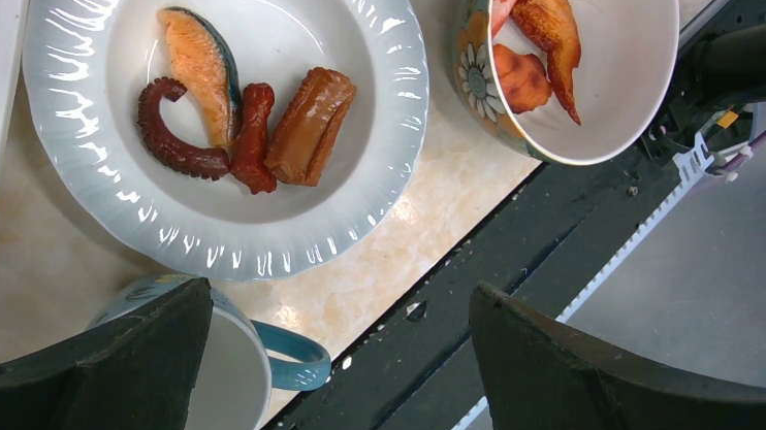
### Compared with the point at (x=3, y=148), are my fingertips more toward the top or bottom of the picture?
bottom

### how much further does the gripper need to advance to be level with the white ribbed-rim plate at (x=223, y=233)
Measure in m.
0.078 metres

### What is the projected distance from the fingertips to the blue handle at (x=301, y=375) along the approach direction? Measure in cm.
0.6 centimetres

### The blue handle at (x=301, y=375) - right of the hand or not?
no

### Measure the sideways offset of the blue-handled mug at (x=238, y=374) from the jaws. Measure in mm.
left by 43 millimetres

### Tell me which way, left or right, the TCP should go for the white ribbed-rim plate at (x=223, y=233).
left

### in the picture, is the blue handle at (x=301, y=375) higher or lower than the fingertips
lower

